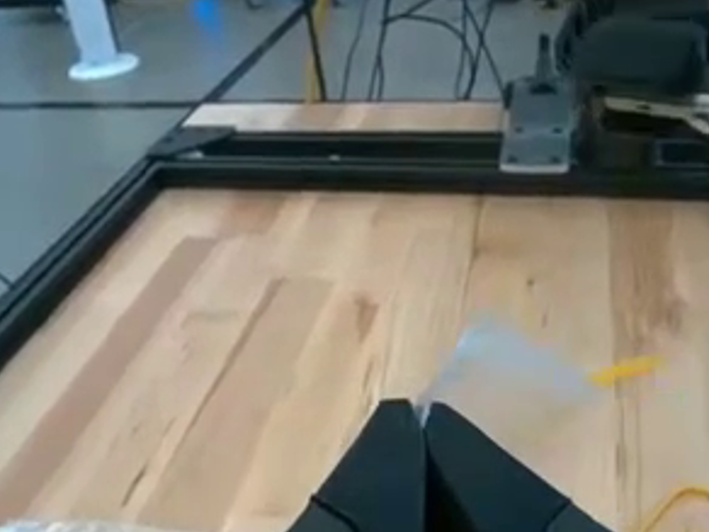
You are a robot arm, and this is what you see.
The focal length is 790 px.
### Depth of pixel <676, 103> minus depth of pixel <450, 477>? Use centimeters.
20.8

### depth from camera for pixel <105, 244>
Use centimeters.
58.8

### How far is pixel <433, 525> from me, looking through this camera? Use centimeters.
8.2

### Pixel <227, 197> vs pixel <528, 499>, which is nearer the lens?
pixel <528, 499>

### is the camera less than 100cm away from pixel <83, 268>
yes

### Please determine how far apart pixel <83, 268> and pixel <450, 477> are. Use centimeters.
52.2

